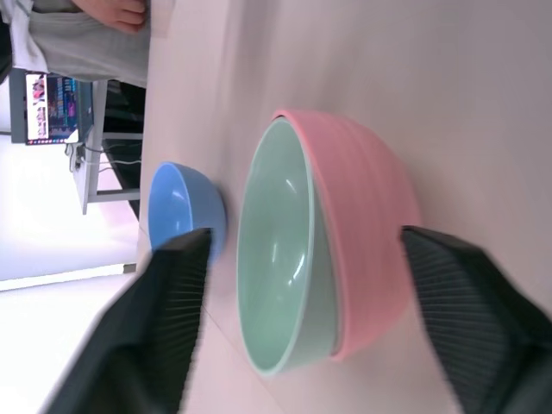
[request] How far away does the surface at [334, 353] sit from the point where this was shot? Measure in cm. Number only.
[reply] 14.6
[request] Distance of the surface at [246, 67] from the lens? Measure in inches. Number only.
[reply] 13.3
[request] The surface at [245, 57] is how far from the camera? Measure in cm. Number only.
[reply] 33.8
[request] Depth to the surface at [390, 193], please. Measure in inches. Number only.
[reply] 5.6
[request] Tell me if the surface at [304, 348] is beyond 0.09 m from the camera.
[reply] yes
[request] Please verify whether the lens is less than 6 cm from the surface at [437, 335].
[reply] no
